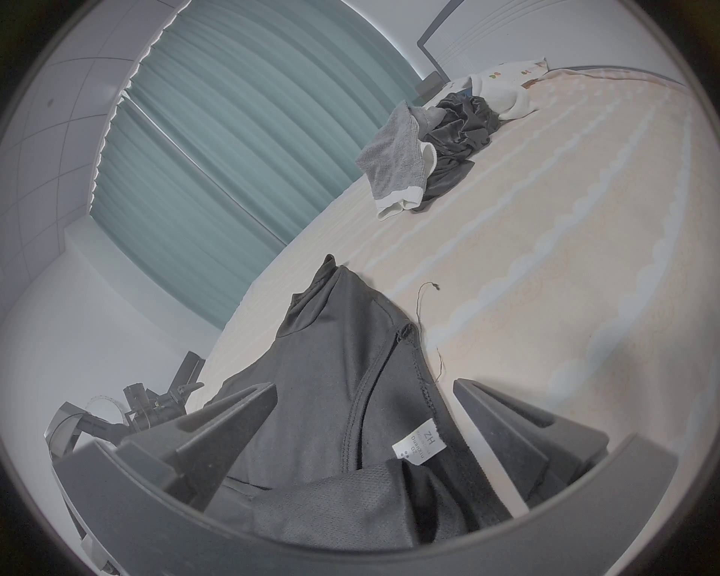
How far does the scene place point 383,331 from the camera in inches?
6.78

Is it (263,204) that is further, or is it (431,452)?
(263,204)

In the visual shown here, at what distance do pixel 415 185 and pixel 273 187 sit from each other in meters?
1.459

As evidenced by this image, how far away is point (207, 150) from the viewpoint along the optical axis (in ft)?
3.496

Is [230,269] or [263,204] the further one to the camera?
[230,269]

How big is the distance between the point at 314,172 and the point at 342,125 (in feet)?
1.351

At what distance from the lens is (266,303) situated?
59.8cm

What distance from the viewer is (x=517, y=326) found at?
0.098m

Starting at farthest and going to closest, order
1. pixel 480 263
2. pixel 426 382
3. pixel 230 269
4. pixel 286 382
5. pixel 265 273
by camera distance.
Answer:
pixel 230 269
pixel 265 273
pixel 286 382
pixel 480 263
pixel 426 382

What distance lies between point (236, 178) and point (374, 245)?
1571mm

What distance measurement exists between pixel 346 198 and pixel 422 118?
57.6 centimetres

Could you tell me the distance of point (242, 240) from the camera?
5.040 feet

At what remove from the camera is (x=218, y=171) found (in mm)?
1180

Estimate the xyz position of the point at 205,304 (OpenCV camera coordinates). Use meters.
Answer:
(-1.790, 0.202, 1.893)

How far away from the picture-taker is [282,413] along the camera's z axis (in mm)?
191

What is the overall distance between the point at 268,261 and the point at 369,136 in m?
1.353

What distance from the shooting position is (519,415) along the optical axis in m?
0.051

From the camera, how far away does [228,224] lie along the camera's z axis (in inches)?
56.53

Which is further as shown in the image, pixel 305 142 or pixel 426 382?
pixel 305 142

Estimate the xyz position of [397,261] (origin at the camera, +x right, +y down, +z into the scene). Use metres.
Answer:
(0.046, -0.031, 0.232)

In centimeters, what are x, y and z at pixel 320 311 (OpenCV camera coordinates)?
(-5.4, 3.5, 27.0)

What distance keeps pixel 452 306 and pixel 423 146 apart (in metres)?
0.242

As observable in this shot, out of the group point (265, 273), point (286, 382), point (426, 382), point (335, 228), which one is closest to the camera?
point (426, 382)
